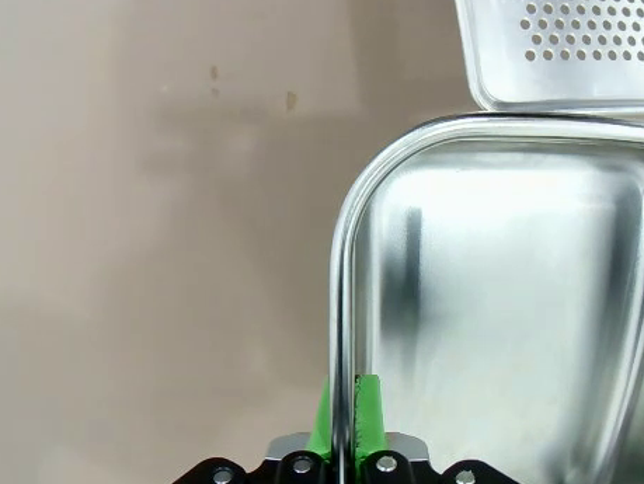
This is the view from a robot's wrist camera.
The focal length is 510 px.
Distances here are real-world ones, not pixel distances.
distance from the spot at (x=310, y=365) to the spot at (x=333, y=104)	194 millimeters.
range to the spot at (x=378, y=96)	352 millimeters.
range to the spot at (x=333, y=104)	353 millimeters.
